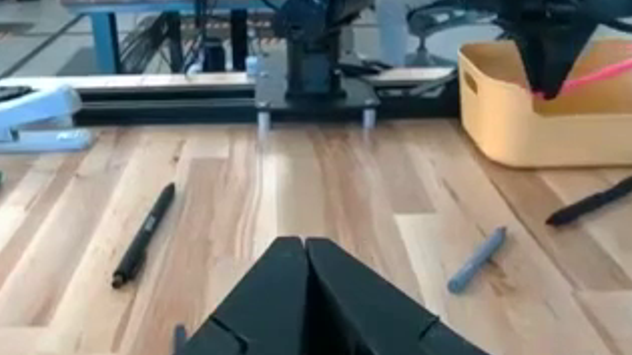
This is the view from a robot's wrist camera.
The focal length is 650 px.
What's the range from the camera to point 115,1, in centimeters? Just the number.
164.2
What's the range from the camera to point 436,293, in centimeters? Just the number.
40.7
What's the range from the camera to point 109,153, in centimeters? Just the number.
60.5
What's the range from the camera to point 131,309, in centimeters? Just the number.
38.5
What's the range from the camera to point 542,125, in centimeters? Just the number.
54.5
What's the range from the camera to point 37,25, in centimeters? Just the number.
459.6
